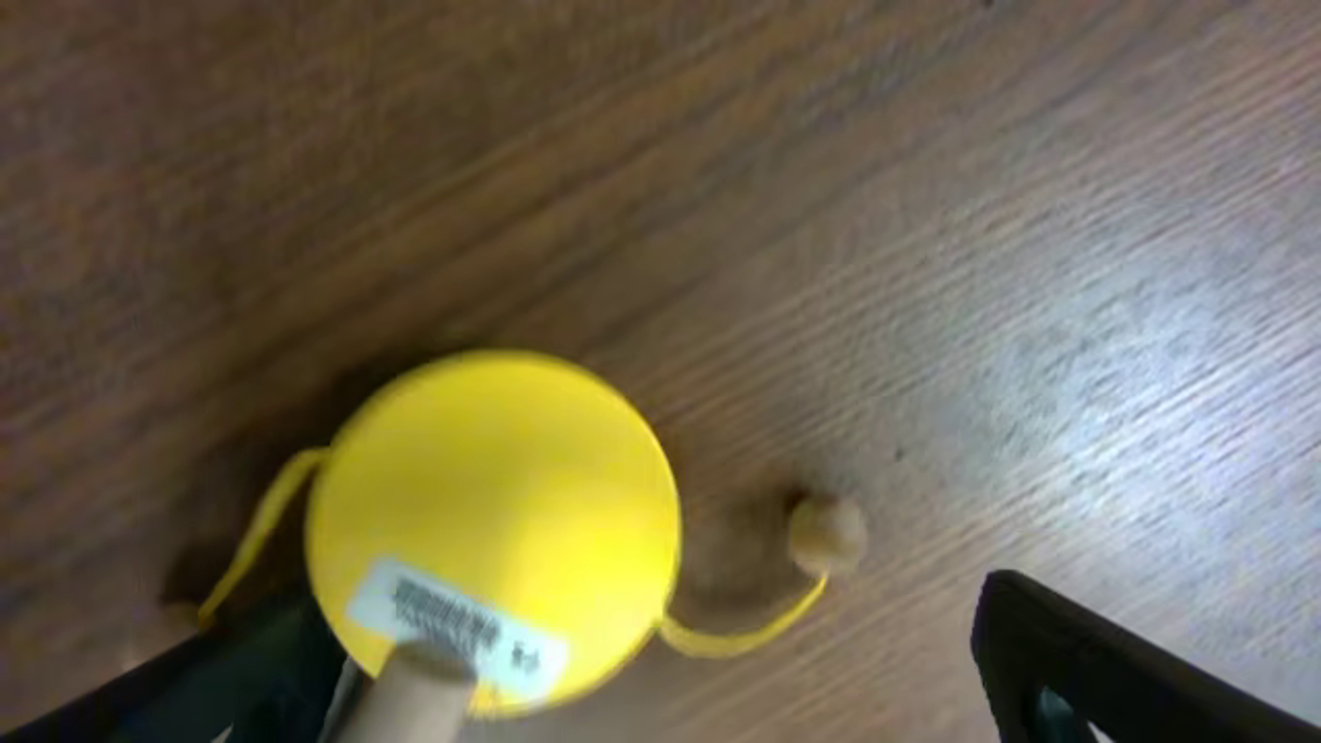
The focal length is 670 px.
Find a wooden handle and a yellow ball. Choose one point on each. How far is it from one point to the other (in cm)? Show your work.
Wooden handle: at (409, 711), depth ≈ 7.5 cm
Yellow ball: at (492, 492), depth ≈ 8.0 cm
Difference in the image plane ≈ 2.5 cm
Depth difference = 8.0 - 7.5 = 0.5 cm
Distance = √(difference in the image plane² + depth difference²) = √(2.5² + 0.5²) = 2.5 cm
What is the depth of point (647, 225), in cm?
10.0
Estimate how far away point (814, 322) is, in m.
0.11
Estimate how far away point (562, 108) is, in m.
0.10
